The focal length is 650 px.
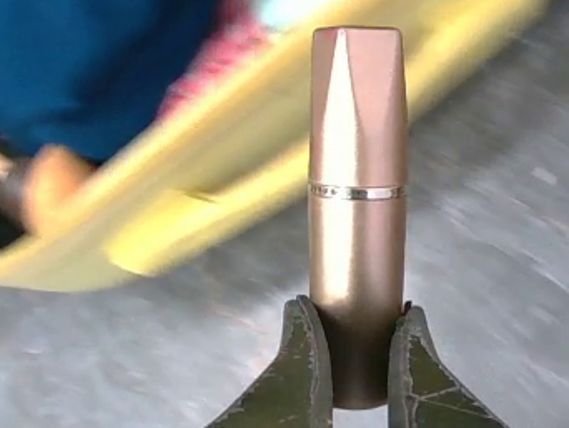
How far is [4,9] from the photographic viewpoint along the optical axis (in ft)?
0.842

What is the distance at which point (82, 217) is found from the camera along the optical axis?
270mm

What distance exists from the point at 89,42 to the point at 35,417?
9.57 inches

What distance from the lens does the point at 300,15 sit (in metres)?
0.257

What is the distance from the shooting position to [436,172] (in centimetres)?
33.7

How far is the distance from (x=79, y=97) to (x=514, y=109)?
0.683 ft

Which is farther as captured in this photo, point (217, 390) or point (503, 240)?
point (217, 390)

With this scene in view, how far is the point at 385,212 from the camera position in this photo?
124 mm

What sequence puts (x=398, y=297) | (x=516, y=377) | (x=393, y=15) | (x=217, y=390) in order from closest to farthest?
(x=398, y=297), (x=393, y=15), (x=516, y=377), (x=217, y=390)

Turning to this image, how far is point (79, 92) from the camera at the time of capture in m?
0.271

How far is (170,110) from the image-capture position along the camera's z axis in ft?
1.032

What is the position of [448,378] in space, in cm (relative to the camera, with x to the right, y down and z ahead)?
(2.5, 2.5, 9.5)

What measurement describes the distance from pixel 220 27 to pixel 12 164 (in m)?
0.140

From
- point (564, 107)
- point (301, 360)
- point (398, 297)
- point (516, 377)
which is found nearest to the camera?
point (301, 360)

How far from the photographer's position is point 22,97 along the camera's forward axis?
281mm

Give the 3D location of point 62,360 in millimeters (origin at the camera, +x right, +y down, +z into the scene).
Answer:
(-130, 87, 402)

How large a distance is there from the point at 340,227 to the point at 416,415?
5.0 centimetres

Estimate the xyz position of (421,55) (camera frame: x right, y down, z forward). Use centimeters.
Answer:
(5.7, -6.6, 26.8)

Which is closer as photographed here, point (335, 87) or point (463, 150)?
point (335, 87)

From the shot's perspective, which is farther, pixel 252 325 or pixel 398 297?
pixel 252 325

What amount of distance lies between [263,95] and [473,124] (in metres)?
0.131

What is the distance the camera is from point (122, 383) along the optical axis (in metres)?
0.381

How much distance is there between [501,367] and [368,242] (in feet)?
0.679
